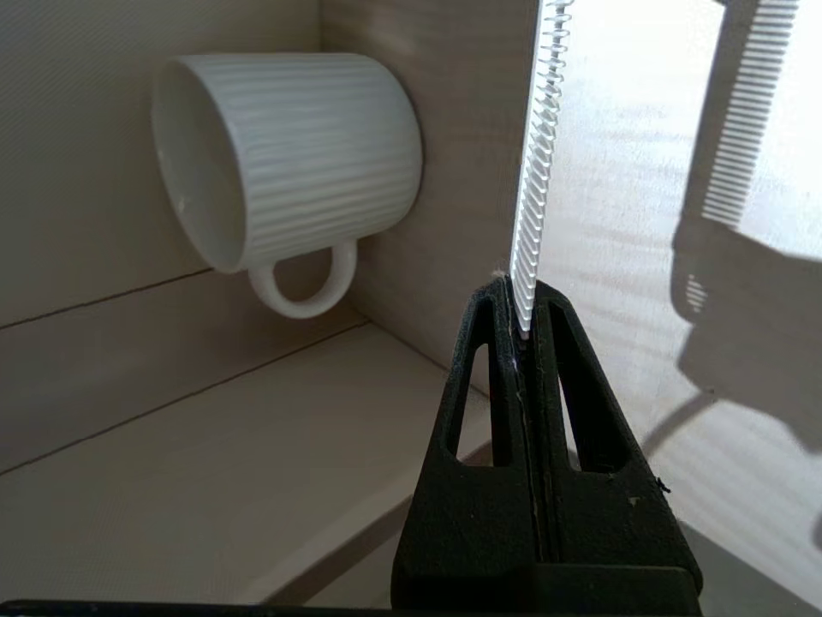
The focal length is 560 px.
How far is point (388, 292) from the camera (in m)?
0.337
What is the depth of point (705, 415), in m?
0.215
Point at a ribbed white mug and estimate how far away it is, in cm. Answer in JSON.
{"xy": [287, 162], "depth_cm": 22.6}
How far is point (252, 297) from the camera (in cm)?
32.4
